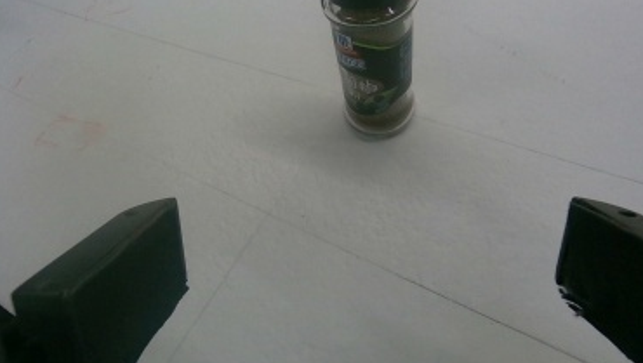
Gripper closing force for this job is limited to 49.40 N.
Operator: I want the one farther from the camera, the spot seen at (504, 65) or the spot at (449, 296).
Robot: The spot seen at (504, 65)
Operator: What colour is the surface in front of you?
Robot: White
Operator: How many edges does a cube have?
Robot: Twelve edges
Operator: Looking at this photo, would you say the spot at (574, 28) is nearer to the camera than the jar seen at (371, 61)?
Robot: No
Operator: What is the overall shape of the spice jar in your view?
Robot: Cylindrical
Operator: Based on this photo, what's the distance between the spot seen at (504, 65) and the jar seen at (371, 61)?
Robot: Around 11.0 cm
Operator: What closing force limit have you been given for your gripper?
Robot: My gripper closing force is limited to 49.40 N.
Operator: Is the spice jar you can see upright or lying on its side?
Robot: Standing upright
